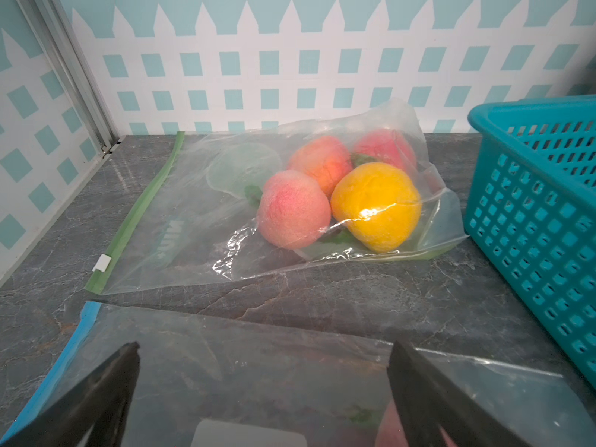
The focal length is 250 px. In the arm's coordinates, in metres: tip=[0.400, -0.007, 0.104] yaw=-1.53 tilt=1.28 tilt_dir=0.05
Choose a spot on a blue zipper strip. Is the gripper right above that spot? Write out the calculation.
Blue zipper strip: pixel (67, 352)
Going straight down, the gripper lands at: (270, 416)
Gap right in the picture ≈ -0.152 m
Gap up in the picture ≈ 0.037 m
Picture right, in the arm's axes = (cos(yaw), sin(yaw)) = (cos(-1.53), sin(-1.53)) = (0.041, -0.999)
Picture up, in the arm's axes = (-sin(yaw), cos(yaw)) = (0.999, 0.041)
Move = gap right · picture right + gap up · picture up = -0.152 · (0.041, -0.999) + 0.037 · (0.999, 0.041) = (0.031, 0.153) m
New position = tip + move = (0.400, -0.007) + (0.031, 0.153) = (0.431, 0.146) m
Distance to move = √(0.031² + 0.153²) = 0.156 m
Lined up (within 0.02 m)? 0.156 ≥ 0.02, so no
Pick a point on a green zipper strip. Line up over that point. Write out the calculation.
Green zipper strip: pixel (138, 212)
Going straight down, the gripper lands at: (270, 416)
Gap right in the picture ≈ -0.145 m
Gap up in the picture ≈ 0.177 m
Picture right, in the arm's axes = (cos(yaw), sin(yaw)) = (cos(-1.53), sin(-1.53)) = (0.041, -0.999)
Picture up, in the arm's axes = (-sin(yaw), cos(yaw)) = (0.999, 0.041)
Move = gap right · picture right + gap up · picture up = -0.145 · (0.041, -0.999) + 0.177 · (0.999, 0.041) = (0.171, 0.152) m
New position = tip + move = (0.400, -0.007) + (0.171, 0.152) = (0.571, 0.145) m
Distance to move = √(0.171² + 0.152²) = 0.229 m
Lined up already (within 0.02 m)? 0.229 ≥ 0.02, so no
